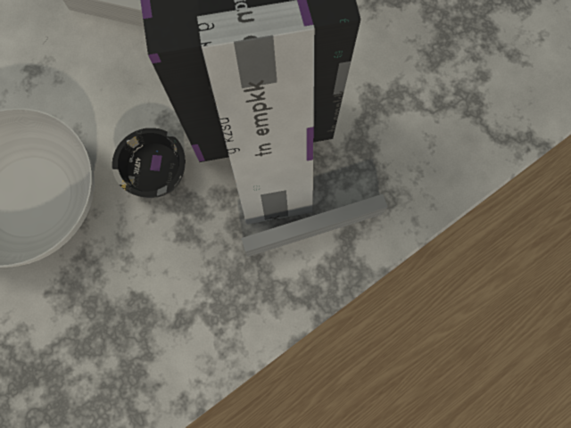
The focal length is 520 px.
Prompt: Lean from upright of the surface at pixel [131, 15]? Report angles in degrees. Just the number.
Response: 0

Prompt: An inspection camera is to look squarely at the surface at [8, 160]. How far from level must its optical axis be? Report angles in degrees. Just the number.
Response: 64

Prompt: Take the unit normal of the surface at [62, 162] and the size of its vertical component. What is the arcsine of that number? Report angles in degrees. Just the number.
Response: 63

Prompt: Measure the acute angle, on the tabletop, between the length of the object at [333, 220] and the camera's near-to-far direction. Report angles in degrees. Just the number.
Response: 72

